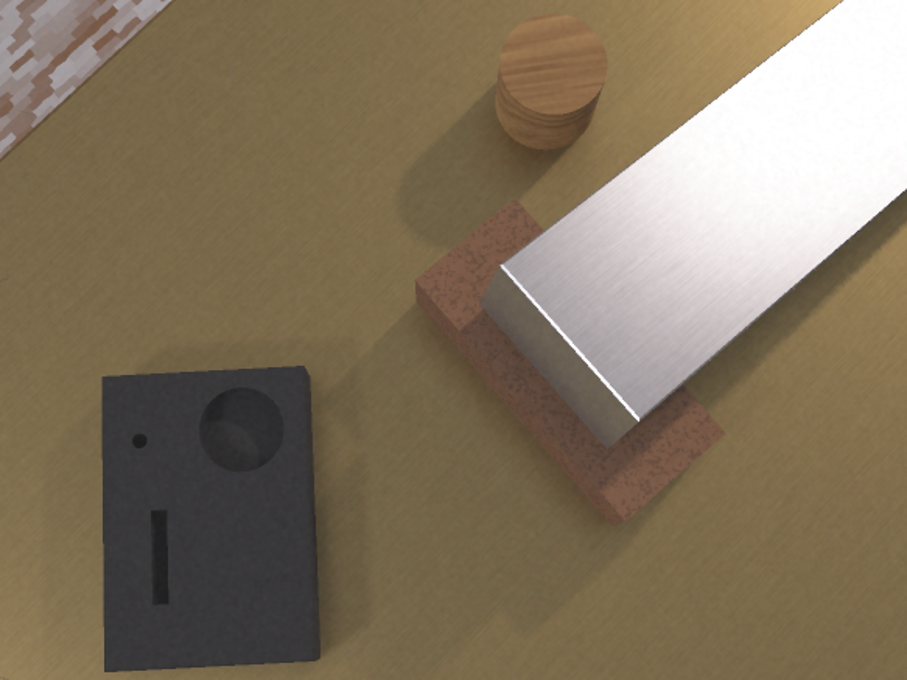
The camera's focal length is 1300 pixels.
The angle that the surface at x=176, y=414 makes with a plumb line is 90°.
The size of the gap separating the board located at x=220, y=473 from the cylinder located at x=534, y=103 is 92 mm.
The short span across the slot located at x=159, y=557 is 4 mm.
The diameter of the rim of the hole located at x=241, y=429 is 23 mm.
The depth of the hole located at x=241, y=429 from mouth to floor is 7 mm.
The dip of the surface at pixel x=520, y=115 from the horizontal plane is 90°.
